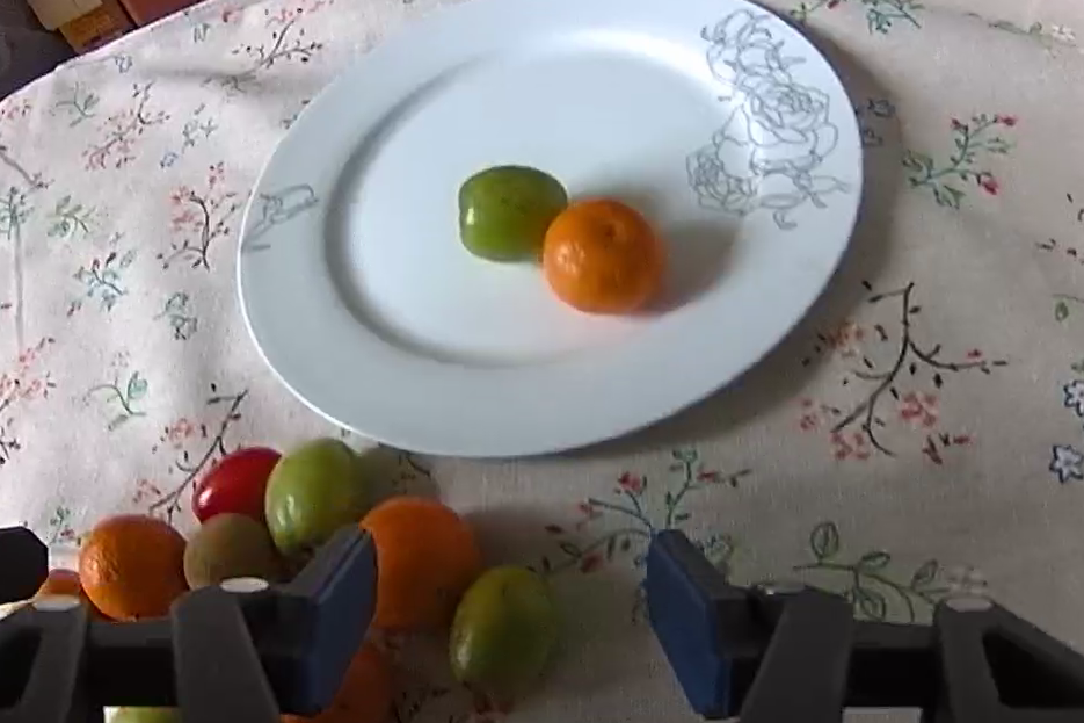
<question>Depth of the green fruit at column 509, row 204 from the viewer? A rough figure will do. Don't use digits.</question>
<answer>twenty-four centimetres</answer>
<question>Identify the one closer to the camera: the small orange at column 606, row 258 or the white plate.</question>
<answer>the small orange</answer>
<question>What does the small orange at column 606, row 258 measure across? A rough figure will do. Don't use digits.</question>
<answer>three centimetres</answer>
